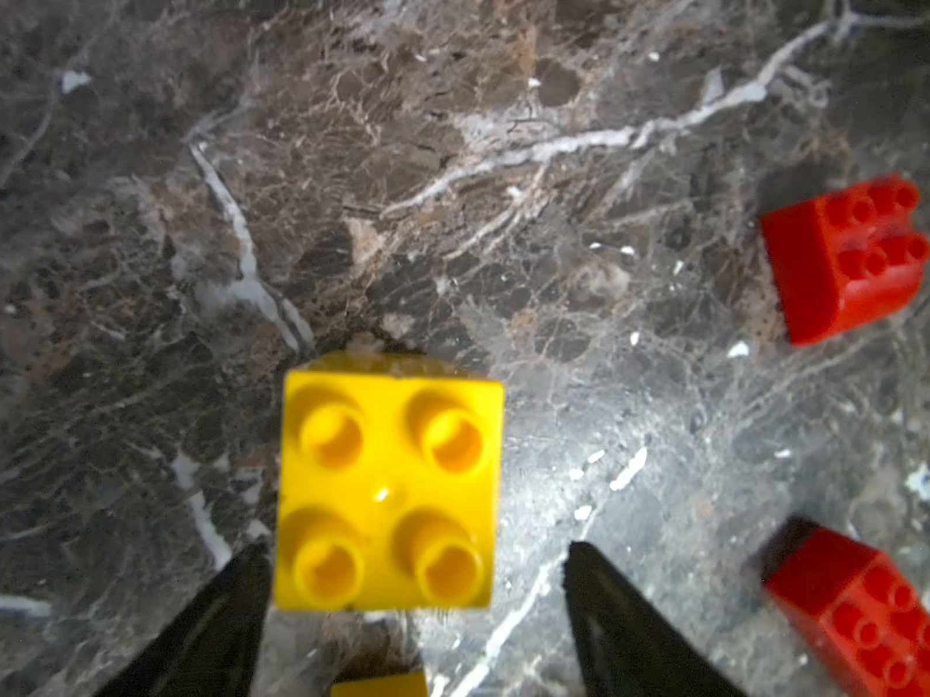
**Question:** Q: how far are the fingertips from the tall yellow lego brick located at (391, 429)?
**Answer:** The tall yellow lego brick located at (391, 429) sits 0.056 m from the gripper's fingertips.

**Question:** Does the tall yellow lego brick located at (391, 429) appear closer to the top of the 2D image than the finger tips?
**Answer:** Yes.

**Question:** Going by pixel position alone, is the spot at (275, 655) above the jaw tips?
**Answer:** No.

